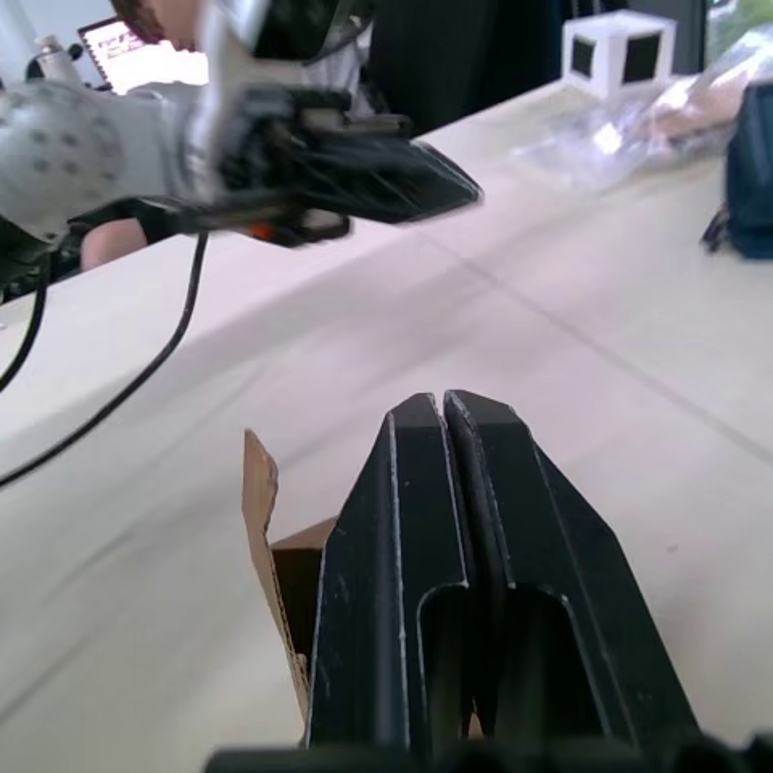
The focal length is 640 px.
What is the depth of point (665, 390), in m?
0.315
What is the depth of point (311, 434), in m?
0.339
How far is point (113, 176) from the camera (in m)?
0.279
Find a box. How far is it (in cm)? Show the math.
Location: (617, 55)
Opposite edges: (564, 55), (672, 55)
Apparent span = 672 - 564 = 108 px
Actual span ~ 10.5 cm
Depth = focal length * actual span / apparent span = 640 * 10.5 / 108 = 62.2 cm
